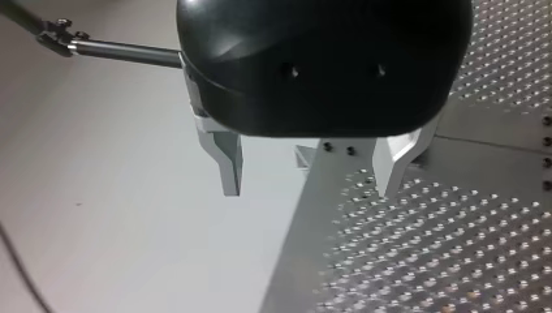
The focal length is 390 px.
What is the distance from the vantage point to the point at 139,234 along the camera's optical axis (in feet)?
1.538

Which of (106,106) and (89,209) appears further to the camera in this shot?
(106,106)

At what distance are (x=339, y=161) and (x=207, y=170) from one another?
0.169 m

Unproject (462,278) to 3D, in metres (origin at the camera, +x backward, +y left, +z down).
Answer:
(-0.384, -0.176, 0.106)

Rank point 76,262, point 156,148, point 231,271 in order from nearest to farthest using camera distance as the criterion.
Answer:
point 231,271 < point 76,262 < point 156,148

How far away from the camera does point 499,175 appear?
43.9cm

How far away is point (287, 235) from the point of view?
1.428 ft

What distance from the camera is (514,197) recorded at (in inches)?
16.64

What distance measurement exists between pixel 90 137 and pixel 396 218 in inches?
17.30

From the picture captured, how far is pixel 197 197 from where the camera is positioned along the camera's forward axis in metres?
0.490

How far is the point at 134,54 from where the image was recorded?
68.0cm

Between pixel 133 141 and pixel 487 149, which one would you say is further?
pixel 133 141

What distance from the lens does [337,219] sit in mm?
437

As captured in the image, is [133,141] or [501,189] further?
[133,141]

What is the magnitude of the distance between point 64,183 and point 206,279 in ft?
0.842

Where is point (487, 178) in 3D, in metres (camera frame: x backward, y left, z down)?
(-0.439, -0.229, 0.010)

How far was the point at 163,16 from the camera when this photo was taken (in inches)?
28.76

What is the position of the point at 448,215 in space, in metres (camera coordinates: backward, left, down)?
(-0.422, -0.179, 0.050)

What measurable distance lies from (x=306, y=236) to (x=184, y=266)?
0.139m

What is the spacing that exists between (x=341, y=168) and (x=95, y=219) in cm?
30.8

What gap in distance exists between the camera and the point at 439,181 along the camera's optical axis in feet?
1.459

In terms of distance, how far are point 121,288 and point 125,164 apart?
0.176 meters

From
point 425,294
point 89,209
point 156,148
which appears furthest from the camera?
point 156,148
